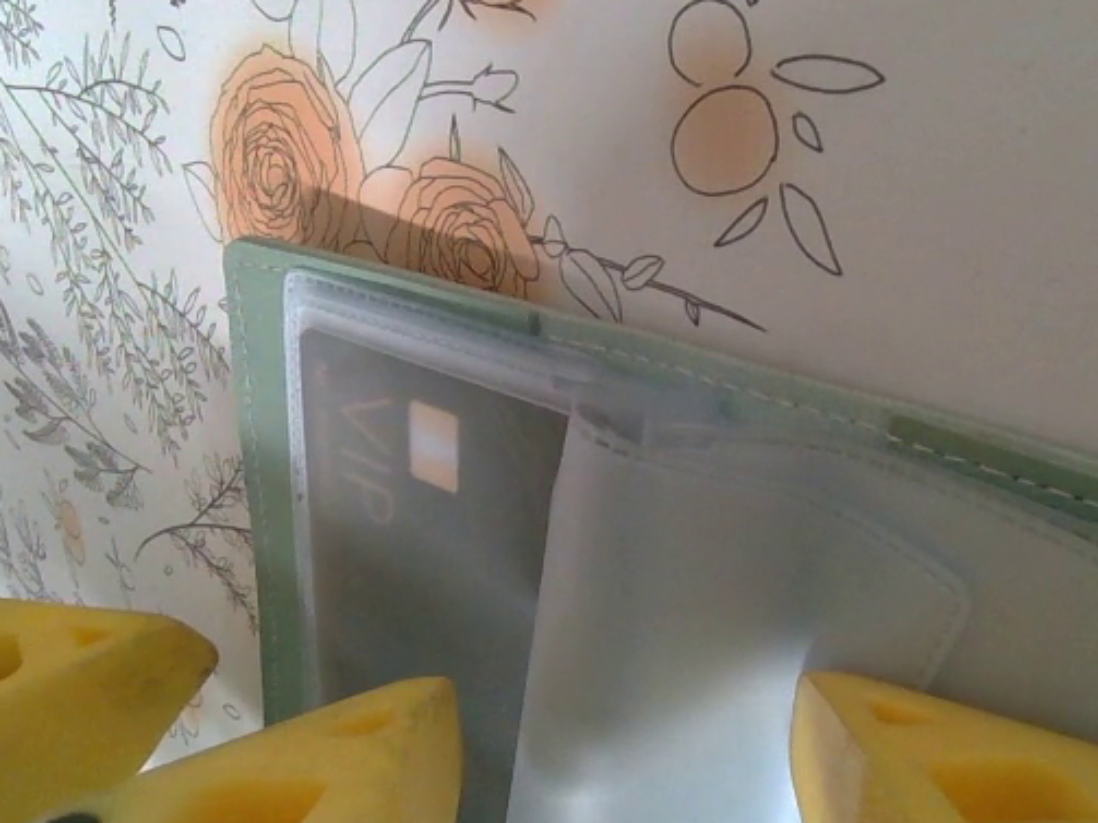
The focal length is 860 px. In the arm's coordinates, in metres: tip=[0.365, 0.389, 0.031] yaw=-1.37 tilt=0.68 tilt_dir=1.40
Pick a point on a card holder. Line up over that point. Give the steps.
Card holder: at (616, 529)
Spot straight below the gripper: (666, 684)
Error right in the picture ≈ -0.005 m
Error up in the picture ≈ 0.019 m
Picture right, in the arm's axes = (cos(yaw), sin(yaw)) = (cos(-1.37), sin(-1.37)) = (0.199, -0.980)
Picture up, in the arm's axes = (-sin(yaw), cos(yaw)) = (0.980, 0.199)
Move = error right × picture right + error up × picture up = -0.005 × (0.199, -0.980) + 0.019 × (0.980, 0.199) = (0.018, 0.009) m
New position = tip + move = (0.365, 0.389) + (0.018, 0.009) = (0.383, 0.398) m
Length of the move = √(0.018² + 0.009²) = 0.02012 m
Lined up to begin with (within 0.02 m)? 0.02012 ≥ 0.02, so no
